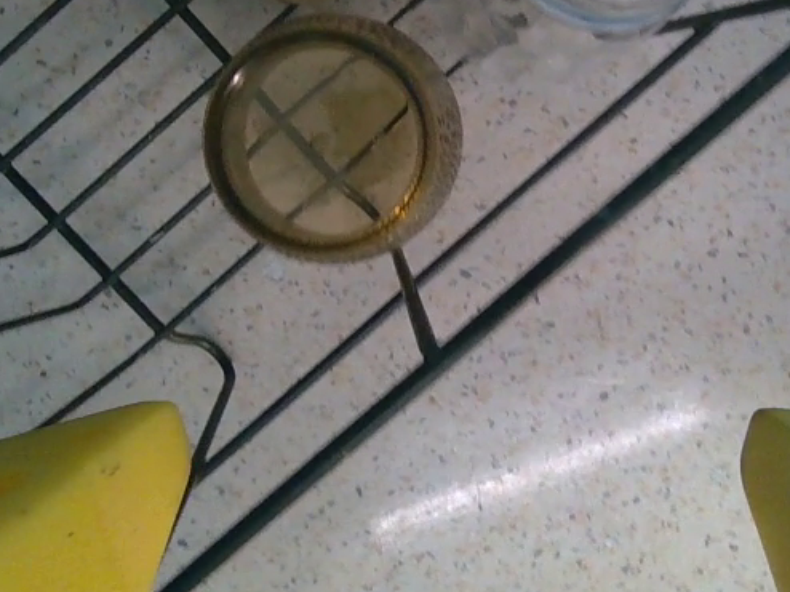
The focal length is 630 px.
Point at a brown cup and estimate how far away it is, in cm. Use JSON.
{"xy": [331, 138], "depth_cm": 22.9}
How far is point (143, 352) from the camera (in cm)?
23.6
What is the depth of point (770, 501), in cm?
8.6
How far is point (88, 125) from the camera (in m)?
0.228
